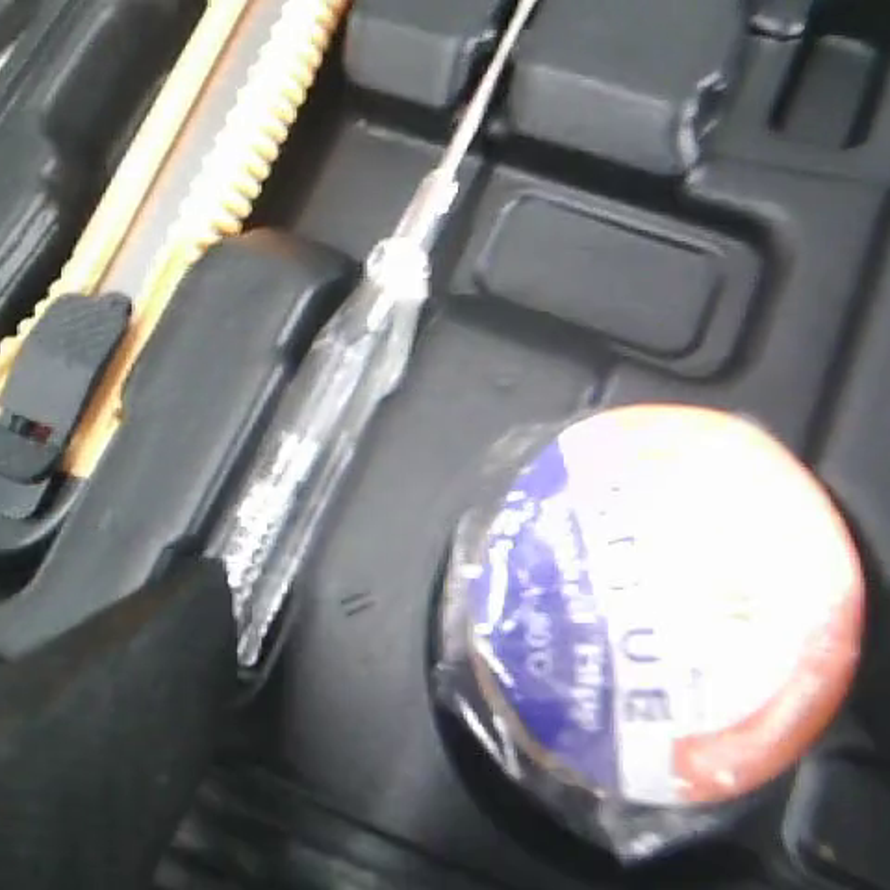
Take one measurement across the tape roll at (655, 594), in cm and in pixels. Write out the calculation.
True span ≈ 5.2 cm
Opposite edges: (494, 758), (794, 457)
Apparent span = √((794 - 494)² + (758 - 457)²) = 425 px
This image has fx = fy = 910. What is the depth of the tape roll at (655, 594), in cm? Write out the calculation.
Distance = focal length × true span / apparent span = 910 × 5.2 / 425 = 11.1 cm
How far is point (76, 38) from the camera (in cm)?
16.5
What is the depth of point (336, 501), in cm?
13.7
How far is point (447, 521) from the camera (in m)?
0.134
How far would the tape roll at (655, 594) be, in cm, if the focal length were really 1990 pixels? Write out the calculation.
Distance = focal length × true span / apparent span = 1990 × 5.2 / 425 = 24.3 cm
